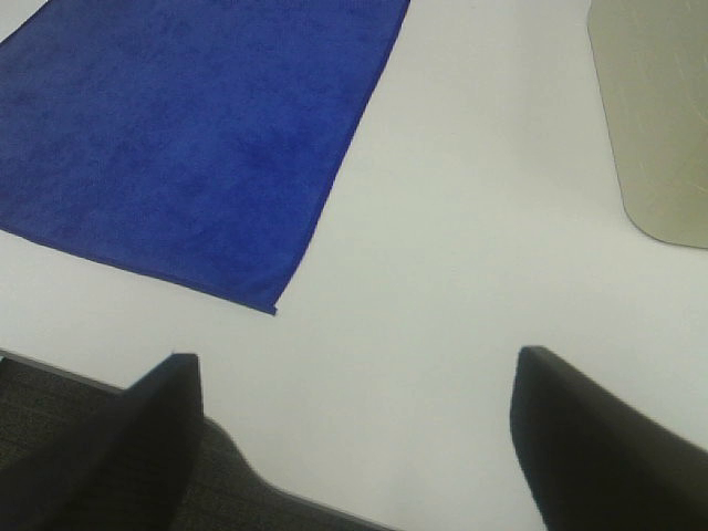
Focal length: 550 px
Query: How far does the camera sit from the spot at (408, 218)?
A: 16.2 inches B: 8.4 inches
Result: A
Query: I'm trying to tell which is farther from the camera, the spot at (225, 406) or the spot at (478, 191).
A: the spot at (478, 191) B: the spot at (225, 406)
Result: A
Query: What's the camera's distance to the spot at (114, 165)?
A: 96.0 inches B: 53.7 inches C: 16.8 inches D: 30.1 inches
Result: C
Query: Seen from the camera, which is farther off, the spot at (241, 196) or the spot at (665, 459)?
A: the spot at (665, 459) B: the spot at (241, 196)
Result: B
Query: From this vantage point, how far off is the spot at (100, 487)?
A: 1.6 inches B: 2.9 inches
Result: B
